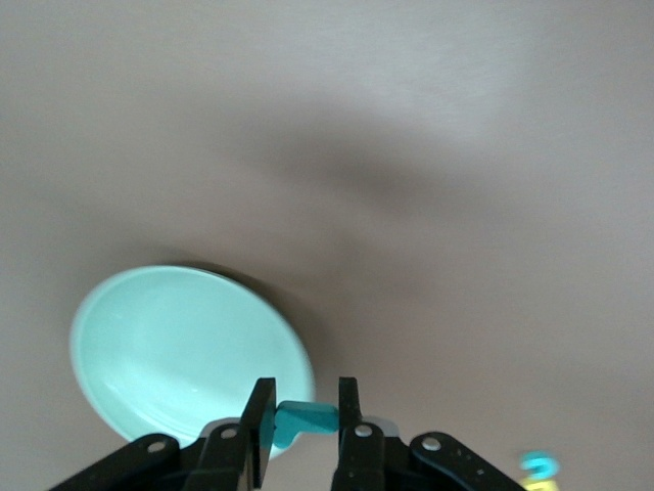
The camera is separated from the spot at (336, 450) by 36.3 centimetres.
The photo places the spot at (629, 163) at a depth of 24.9 centimetres.
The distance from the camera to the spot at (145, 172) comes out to 28.6 centimetres.
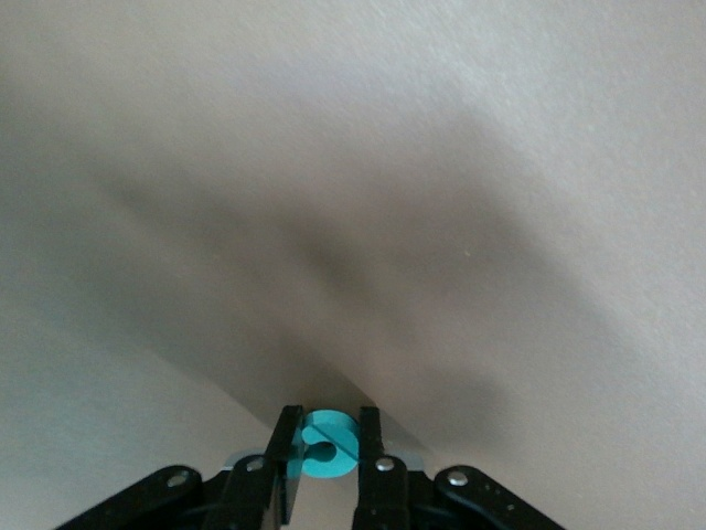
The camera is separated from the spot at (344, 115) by 12.5 centimetres.
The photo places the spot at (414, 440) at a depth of 15.9 centimetres.
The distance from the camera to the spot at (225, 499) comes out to 9.7 centimetres.
